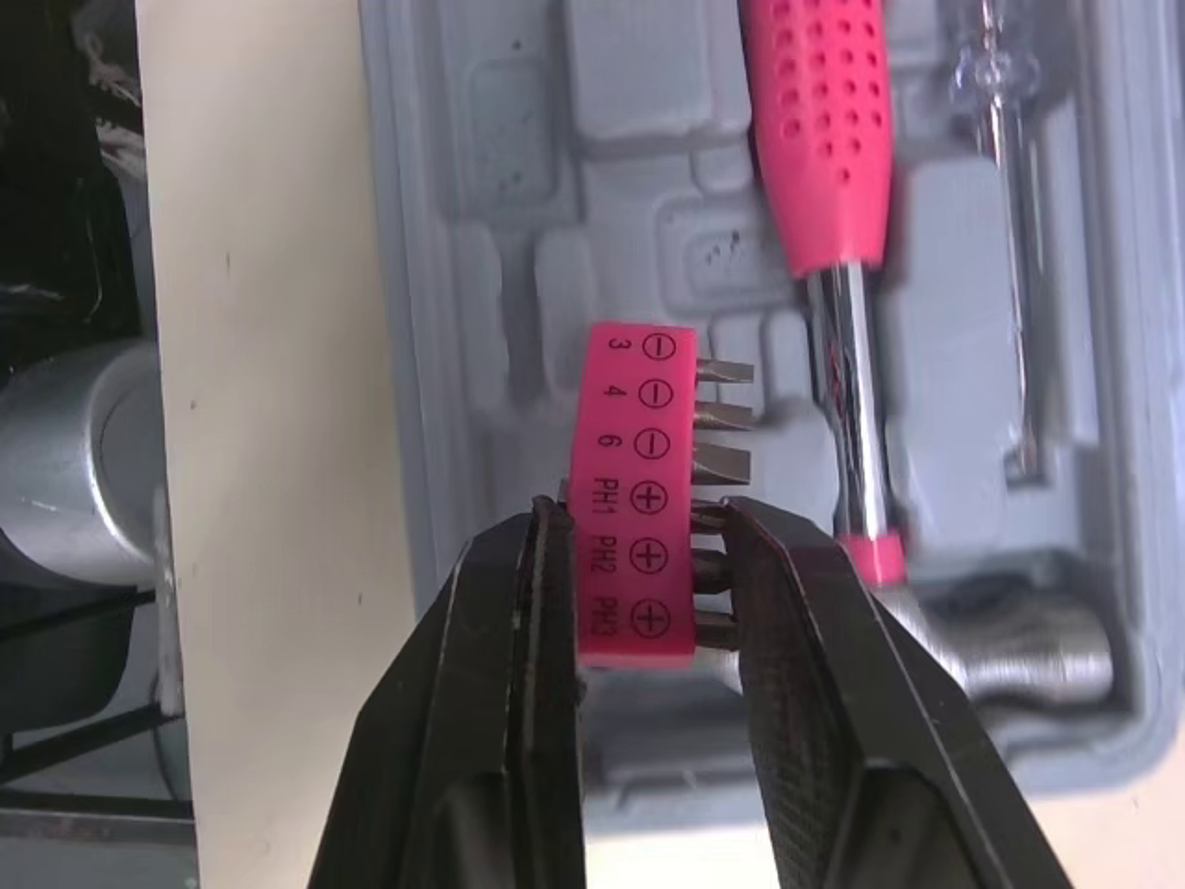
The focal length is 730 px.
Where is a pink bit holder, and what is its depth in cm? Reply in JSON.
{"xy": [637, 491], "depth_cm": 9.9}
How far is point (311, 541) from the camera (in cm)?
13.7
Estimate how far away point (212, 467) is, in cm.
13.7
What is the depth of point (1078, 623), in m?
0.118
